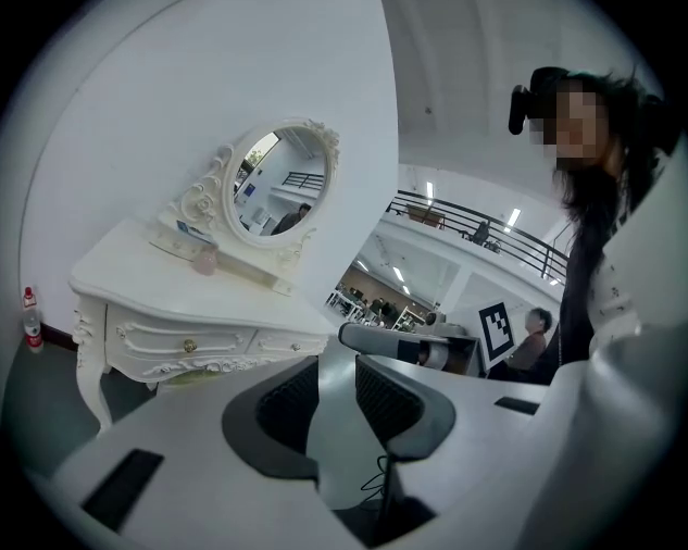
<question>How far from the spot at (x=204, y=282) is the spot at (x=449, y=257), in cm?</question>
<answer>325.2 cm</answer>
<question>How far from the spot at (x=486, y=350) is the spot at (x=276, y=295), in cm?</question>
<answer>78.9 cm</answer>
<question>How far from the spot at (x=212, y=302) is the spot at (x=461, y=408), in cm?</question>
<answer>50.3 cm</answer>
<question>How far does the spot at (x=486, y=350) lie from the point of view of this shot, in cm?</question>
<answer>11.8 cm</answer>
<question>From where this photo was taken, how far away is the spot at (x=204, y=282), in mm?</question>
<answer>413 mm</answer>
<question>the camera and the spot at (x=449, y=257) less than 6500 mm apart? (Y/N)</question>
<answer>Y</answer>
